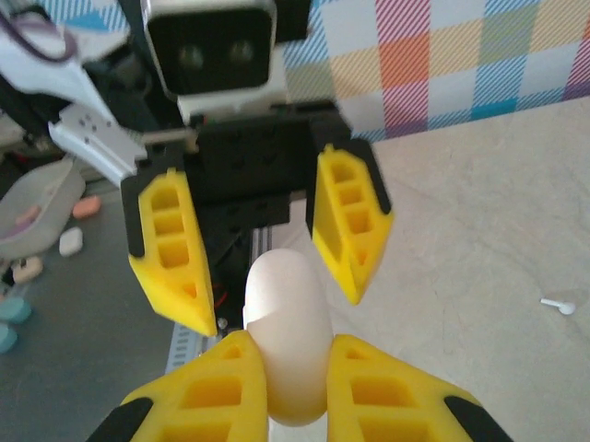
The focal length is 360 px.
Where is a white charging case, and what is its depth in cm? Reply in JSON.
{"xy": [287, 323], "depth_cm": 8.3}
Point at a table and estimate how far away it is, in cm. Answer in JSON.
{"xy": [480, 212], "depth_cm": 54.2}
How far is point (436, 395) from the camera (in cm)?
6.2
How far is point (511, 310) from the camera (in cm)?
43.8
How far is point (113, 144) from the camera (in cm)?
43.0
